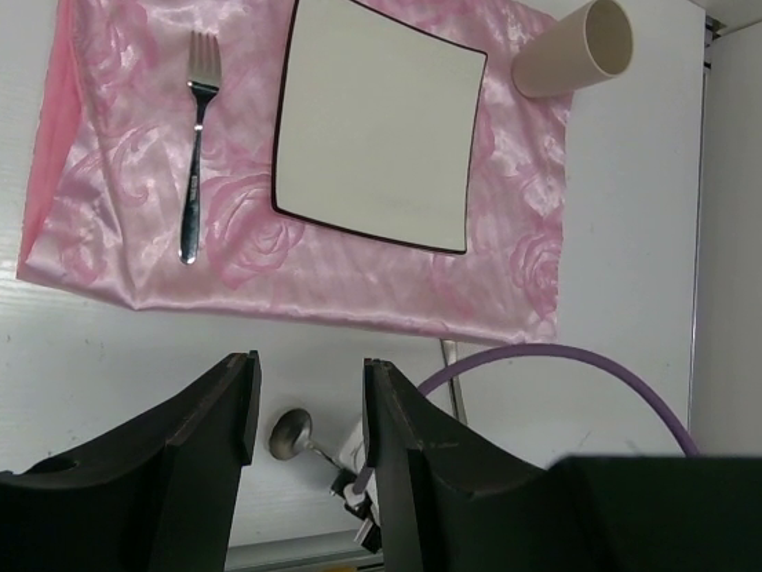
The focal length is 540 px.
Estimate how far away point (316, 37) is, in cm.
48.5
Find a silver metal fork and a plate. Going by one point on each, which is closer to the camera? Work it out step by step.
Silver metal fork: at (206, 62), depth ≈ 44.1 cm
Plate: at (379, 95), depth ≈ 51.1 cm
Comparison: 44.1 < 51.1
Answer: silver metal fork
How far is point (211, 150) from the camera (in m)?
0.448
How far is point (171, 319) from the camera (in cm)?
43.8
